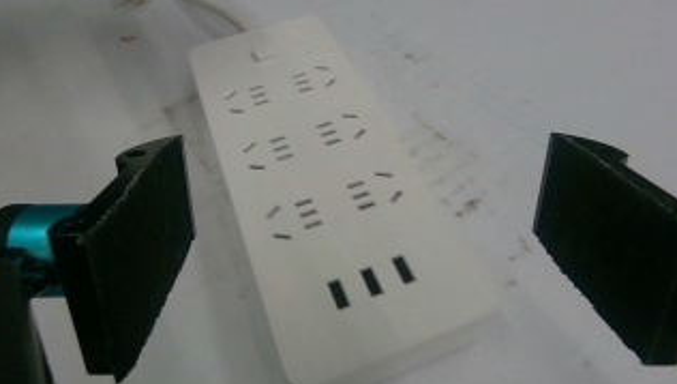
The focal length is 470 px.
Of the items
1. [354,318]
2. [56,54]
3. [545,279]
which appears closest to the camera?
[354,318]

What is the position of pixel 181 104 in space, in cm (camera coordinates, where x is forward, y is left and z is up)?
(29.6, 10.1, 5.6)

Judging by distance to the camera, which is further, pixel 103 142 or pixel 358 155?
pixel 103 142

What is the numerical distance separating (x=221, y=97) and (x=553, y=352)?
20.3 cm

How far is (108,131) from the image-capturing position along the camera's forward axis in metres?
0.284

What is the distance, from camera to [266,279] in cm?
18.7

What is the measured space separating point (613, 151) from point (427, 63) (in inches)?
8.92

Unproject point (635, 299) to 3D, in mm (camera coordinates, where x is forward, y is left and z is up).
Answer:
(82, -52, -19)

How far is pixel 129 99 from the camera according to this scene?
301 mm

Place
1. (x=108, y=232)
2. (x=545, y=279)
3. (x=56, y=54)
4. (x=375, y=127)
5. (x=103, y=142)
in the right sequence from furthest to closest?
(x=56, y=54)
(x=103, y=142)
(x=375, y=127)
(x=545, y=279)
(x=108, y=232)

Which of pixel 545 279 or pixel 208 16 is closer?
pixel 545 279

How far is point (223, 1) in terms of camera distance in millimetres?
366

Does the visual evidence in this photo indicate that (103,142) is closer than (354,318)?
No

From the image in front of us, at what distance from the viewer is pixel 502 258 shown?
221 mm

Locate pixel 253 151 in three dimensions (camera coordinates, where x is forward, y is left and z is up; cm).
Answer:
(22.9, 4.2, 2.0)

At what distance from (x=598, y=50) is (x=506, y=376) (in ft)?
0.758

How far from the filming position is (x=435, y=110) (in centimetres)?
28.2

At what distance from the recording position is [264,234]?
20.0 cm

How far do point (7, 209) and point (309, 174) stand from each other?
0.472ft

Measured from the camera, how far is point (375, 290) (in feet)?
0.596

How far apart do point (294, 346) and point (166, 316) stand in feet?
0.246

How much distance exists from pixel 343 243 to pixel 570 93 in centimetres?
18.6

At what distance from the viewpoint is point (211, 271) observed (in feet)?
0.733
